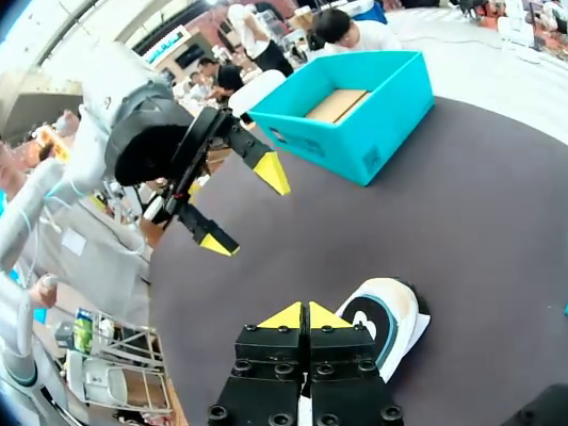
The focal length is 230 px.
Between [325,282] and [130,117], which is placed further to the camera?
[325,282]

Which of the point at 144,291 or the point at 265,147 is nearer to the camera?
the point at 265,147

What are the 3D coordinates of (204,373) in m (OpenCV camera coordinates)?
(-0.178, 0.330, 0.361)

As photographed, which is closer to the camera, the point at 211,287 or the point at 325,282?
the point at 325,282

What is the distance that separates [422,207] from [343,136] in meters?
0.166

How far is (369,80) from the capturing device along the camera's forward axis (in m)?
0.507

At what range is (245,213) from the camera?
0.557 metres

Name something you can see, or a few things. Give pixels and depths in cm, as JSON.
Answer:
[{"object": "shoe", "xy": [387, 316], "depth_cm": 16.9}]

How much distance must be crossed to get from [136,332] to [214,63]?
3.071 metres

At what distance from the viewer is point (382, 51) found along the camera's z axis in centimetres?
38.3

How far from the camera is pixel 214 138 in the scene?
20.3cm

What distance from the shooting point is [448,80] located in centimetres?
144.3

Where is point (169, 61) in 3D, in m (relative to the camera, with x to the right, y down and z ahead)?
(-3.394, -4.350, 4.752)

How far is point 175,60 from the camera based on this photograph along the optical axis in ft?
15.761

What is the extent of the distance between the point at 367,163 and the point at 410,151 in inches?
4.20

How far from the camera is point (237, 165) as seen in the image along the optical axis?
0.742m

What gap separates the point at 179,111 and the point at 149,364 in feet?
7.163

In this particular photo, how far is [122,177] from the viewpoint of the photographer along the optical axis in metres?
0.155
